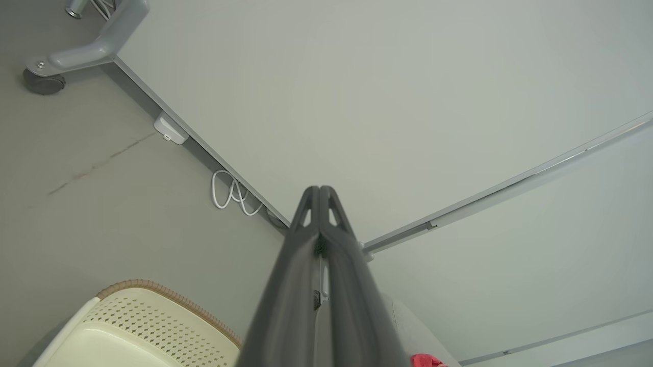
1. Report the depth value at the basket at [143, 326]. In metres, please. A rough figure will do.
0.41 m.
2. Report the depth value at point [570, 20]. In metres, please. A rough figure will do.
0.53 m.
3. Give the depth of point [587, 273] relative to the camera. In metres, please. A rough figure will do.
1.00 m.
